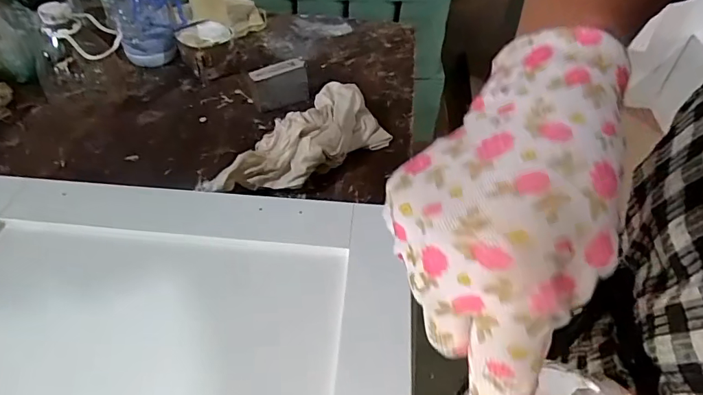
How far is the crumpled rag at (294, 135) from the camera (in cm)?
49.5
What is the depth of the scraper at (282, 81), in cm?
57.4
